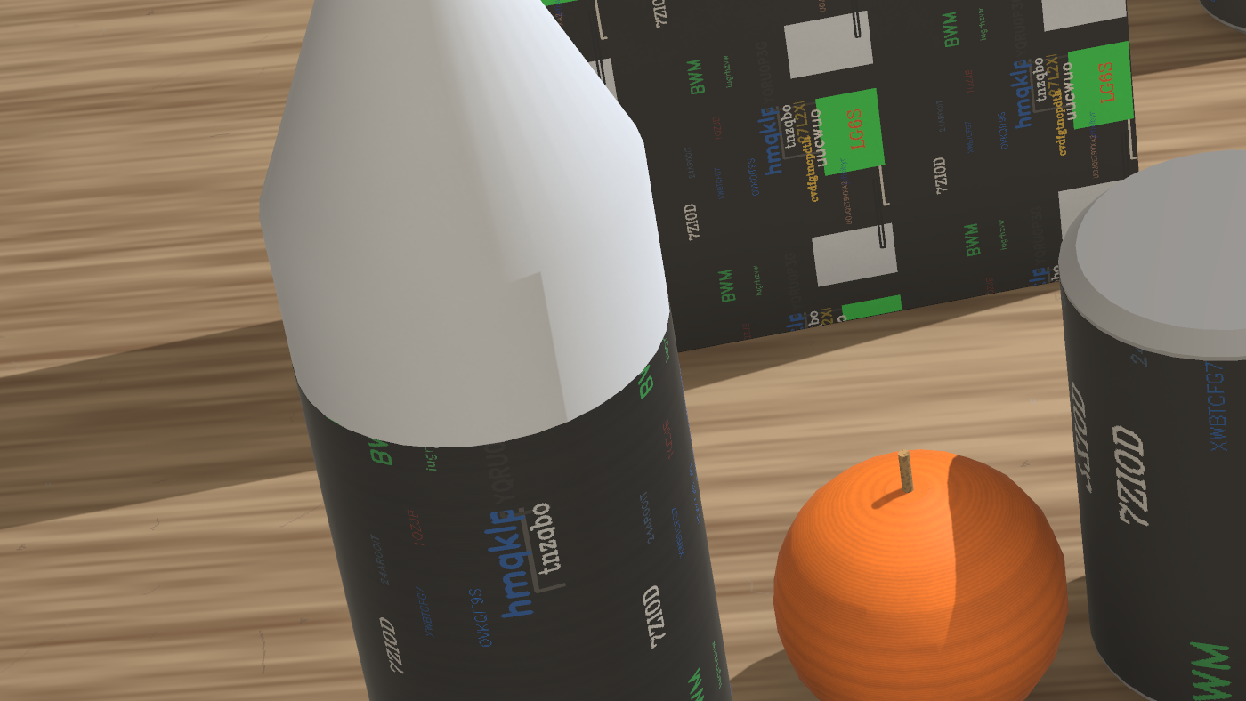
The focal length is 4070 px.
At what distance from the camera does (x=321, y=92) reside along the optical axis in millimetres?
759

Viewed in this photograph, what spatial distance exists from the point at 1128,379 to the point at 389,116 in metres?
0.190

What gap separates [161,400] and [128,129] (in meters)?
0.135

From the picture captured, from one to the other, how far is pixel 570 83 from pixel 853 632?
0.567 ft

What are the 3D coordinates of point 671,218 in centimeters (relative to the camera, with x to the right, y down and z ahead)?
(1.2, -3.3, 102.2)

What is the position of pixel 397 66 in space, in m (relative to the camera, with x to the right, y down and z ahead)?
(-0.042, -0.052, 0.749)

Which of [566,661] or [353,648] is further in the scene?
[353,648]

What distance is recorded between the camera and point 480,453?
2.561 ft

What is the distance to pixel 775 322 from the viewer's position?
3.429 feet

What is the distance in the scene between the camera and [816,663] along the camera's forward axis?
0.895 m

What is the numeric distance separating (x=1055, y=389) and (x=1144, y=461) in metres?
0.146

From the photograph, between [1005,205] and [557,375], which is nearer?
[557,375]

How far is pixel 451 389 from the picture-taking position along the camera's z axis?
30.38 inches

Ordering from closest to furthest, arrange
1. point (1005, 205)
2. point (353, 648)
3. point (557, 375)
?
point (557, 375), point (353, 648), point (1005, 205)

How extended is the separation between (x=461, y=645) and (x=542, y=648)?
0.64 inches

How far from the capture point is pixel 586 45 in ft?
3.247

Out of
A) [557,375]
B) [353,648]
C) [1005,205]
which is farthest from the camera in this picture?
[1005,205]

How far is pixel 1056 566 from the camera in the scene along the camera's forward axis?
0.898 metres

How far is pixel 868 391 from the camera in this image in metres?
1.024

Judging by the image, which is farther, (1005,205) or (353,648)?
(1005,205)

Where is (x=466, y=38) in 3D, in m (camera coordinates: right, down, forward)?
(-0.029, -0.058, 0.750)

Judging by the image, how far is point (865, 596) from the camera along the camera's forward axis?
88.2 cm

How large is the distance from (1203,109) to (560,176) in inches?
15.11
